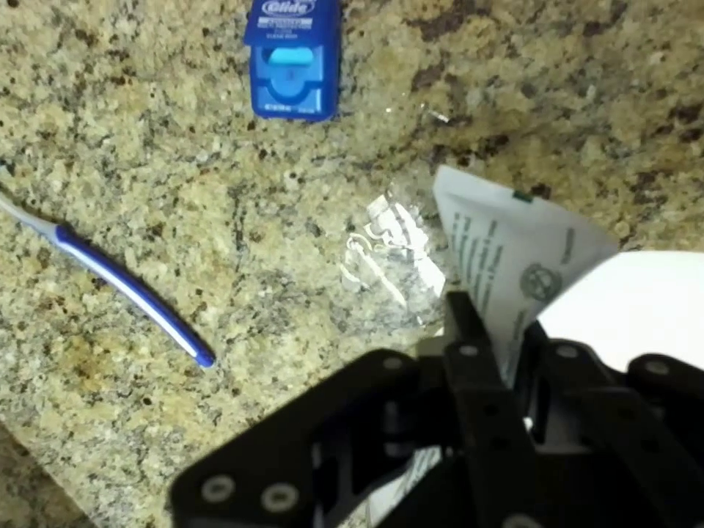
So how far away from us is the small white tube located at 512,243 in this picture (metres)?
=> 0.149 metres.
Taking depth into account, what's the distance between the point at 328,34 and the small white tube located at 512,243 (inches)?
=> 5.7 inches.
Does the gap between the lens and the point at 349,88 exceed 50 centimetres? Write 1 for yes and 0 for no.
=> 0
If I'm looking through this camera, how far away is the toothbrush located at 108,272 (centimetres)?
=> 31.3 centimetres.
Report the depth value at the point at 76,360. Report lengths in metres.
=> 0.340 metres.
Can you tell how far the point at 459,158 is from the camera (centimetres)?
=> 26.2 centimetres.
